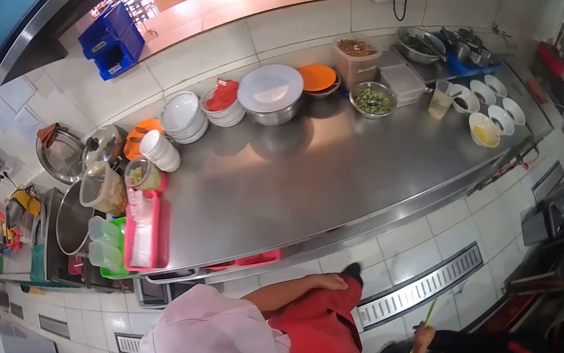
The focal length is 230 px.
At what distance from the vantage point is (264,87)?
743 mm

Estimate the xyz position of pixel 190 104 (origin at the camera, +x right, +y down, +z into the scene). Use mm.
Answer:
(-331, -260, 769)

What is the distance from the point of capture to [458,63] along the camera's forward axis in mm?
716

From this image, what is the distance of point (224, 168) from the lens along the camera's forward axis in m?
0.789

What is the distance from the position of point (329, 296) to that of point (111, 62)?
98.6 cm

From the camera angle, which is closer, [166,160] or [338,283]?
[338,283]

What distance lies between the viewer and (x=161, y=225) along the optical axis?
734mm

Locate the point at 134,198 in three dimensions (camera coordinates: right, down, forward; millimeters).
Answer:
(-480, 75, 648)

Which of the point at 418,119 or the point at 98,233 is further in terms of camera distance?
the point at 418,119

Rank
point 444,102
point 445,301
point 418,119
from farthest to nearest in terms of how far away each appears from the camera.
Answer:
point 445,301
point 418,119
point 444,102

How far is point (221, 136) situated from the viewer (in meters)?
0.873

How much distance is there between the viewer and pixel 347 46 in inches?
29.09

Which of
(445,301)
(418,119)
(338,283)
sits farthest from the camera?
(445,301)

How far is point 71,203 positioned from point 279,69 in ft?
4.320

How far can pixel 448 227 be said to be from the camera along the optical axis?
132.0 centimetres

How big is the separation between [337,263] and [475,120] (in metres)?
1.122

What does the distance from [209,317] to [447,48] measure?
121.6 centimetres

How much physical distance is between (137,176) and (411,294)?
5.289ft

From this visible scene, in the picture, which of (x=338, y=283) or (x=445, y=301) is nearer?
(x=338, y=283)

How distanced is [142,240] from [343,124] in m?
0.844

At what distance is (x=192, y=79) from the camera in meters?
0.794

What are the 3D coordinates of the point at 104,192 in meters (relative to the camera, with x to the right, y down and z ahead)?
(-0.587, 0.056, 0.603)

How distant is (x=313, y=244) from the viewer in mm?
950
